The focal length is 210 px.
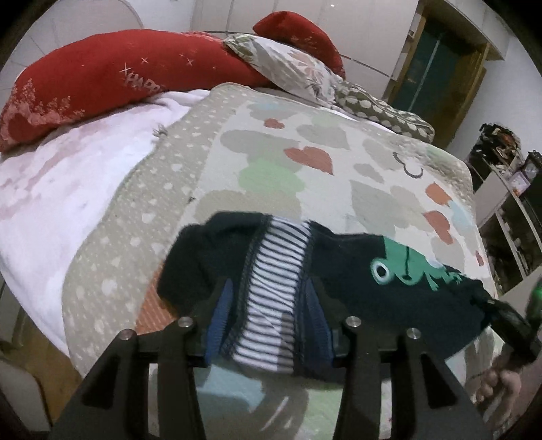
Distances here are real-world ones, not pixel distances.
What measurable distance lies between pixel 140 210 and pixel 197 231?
10.4cm

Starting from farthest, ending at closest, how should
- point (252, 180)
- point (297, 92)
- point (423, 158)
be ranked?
point (297, 92) → point (423, 158) → point (252, 180)

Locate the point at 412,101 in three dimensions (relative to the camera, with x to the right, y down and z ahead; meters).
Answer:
(2.085, -1.836, 2.079)

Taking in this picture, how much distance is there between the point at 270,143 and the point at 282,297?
0.958 feet

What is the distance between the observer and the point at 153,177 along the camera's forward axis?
9.70 inches

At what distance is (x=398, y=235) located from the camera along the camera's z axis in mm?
276

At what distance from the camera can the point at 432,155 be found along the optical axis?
0.47 metres

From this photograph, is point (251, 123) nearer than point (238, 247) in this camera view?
No

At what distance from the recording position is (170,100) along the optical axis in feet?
1.41

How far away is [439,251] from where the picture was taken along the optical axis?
276mm

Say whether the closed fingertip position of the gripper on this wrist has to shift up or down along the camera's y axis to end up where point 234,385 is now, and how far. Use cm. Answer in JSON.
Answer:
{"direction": "down", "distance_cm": 9.1}

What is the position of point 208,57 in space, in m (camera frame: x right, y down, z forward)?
(-0.171, -0.480, 0.422)

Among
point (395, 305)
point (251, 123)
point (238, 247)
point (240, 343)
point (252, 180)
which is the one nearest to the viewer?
point (240, 343)

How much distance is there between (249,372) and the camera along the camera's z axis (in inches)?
5.45

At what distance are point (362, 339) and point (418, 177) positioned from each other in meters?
0.52

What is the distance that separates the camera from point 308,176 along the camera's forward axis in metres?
0.32

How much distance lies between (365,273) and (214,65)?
62.7 cm

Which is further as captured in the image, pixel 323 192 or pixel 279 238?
pixel 323 192

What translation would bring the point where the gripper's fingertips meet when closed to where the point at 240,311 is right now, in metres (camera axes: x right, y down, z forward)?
(-0.019, 0.023, 0.004)

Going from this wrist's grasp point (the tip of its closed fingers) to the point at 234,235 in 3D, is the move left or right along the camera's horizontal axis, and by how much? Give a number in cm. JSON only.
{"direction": "left", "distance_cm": 2.8}

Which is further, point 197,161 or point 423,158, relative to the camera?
point 423,158

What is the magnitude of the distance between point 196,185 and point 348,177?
0.808 ft

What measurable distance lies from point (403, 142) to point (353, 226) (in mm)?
475

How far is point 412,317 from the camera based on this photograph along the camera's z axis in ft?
0.57

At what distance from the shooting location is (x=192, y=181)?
0.26 m

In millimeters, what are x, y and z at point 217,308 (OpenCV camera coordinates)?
(-23, 37, 87)

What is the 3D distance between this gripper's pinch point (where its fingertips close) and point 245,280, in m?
0.03
